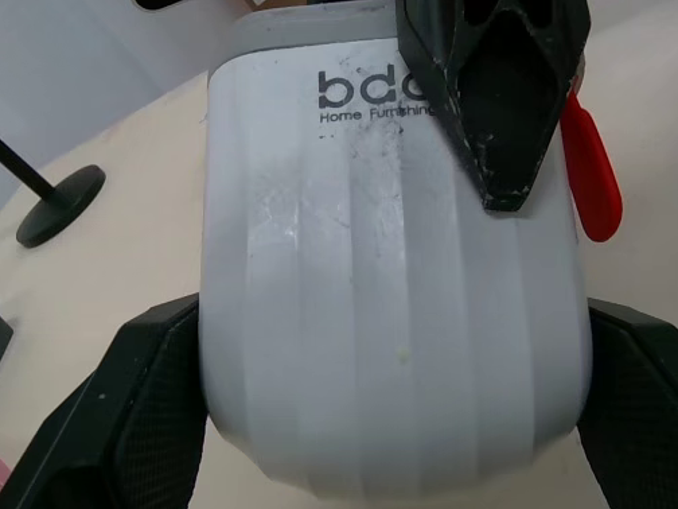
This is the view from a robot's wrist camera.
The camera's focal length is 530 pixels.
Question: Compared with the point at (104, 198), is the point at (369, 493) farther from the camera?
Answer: No.

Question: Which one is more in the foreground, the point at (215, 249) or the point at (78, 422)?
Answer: The point at (78, 422).

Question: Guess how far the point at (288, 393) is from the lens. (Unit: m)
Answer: ~0.071 metres.

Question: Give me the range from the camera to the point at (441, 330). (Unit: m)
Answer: ~0.071 metres.

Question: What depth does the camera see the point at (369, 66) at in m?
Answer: ~0.083 metres.

